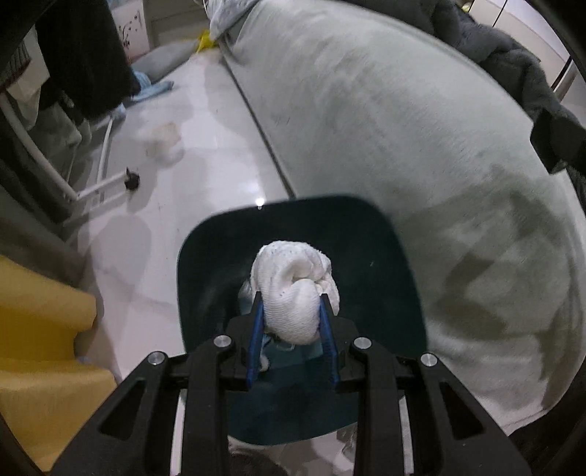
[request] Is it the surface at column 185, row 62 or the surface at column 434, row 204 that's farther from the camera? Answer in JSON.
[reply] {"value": "surface at column 185, row 62"}
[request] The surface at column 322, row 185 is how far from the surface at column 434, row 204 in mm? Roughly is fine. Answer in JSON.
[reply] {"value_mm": 188}
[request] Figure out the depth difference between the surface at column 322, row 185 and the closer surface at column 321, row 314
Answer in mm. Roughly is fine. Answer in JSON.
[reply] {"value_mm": 218}
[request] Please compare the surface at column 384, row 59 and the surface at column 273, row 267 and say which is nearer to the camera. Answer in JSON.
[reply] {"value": "surface at column 273, row 267"}
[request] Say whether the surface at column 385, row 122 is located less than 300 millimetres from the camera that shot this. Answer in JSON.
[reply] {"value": true}
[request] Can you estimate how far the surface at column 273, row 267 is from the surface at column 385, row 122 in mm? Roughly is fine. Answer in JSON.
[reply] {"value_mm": 174}
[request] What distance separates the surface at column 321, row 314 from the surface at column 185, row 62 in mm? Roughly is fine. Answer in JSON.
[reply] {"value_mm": 1360}
